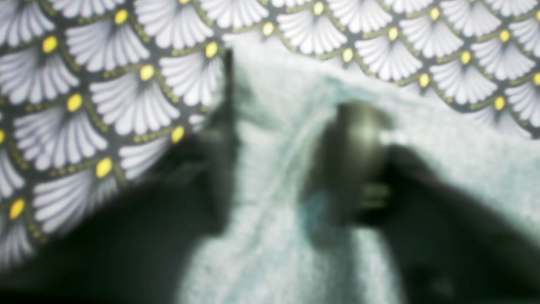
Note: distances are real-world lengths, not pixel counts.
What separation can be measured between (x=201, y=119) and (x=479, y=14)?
14.9 cm

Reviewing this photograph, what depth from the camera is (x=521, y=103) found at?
0.440 ft

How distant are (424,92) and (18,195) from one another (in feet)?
0.538

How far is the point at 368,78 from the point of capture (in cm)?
13.3

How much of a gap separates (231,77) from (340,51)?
52 mm

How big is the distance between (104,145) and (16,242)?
4.1cm

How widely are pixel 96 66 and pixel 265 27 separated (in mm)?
71

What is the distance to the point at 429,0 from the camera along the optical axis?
0.478 feet

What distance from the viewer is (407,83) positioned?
0.134 m

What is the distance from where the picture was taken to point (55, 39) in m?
0.124

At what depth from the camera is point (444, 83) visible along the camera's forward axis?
135mm

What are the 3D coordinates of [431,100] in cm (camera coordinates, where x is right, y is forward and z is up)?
(7.3, 13.1, 2.3)

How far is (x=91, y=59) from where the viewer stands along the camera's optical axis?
12.3cm

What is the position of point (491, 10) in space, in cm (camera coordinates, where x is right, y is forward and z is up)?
(11.5, 14.6, 7.4)

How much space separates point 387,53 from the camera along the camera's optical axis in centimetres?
13.7

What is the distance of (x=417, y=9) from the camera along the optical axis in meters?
0.144

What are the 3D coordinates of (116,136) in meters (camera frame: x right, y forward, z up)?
(-0.057, 0.117, 0.006)

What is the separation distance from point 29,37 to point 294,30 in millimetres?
108

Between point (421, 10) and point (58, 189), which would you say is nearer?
point (58, 189)
